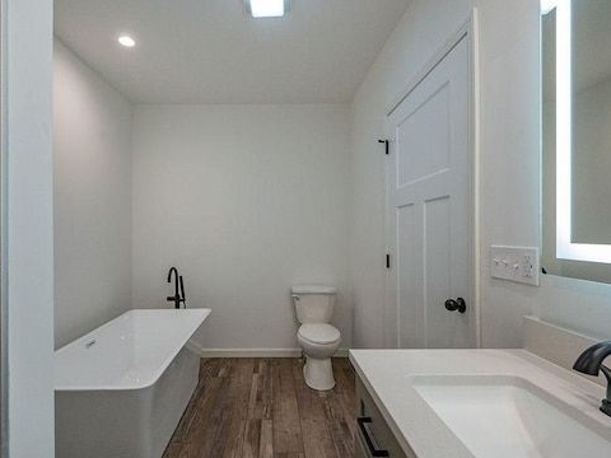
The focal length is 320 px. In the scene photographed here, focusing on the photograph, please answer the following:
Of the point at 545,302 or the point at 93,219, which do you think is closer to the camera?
the point at 545,302

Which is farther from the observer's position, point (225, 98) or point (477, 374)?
point (225, 98)

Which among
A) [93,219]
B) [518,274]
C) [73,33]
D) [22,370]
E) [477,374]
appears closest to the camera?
[22,370]

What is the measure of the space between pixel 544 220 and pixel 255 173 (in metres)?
2.62

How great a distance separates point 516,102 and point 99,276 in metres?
2.91

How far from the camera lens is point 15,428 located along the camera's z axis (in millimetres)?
658

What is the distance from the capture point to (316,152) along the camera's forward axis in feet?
11.0

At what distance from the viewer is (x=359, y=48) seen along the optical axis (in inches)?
94.4

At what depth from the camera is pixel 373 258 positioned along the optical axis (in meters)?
2.63

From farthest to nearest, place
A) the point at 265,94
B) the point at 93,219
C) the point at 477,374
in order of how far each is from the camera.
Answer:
the point at 265,94 > the point at 93,219 > the point at 477,374

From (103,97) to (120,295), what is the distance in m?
1.80

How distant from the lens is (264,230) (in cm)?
329

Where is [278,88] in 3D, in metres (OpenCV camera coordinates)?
(-0.27, -1.31, 2.96)

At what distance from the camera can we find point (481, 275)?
4.37 ft

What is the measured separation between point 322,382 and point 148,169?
263cm

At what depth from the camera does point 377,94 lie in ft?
8.33

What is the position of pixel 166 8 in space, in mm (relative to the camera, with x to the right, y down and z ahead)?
(-843, -1321, 1831)

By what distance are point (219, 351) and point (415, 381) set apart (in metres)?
2.73

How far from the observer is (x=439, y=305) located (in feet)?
5.35

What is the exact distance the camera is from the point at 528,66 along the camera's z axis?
1088 mm

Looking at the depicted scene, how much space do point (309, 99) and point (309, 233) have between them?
1.36 meters

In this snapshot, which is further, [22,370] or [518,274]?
[518,274]

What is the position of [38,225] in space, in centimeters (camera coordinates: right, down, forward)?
(-66, -1, 71)
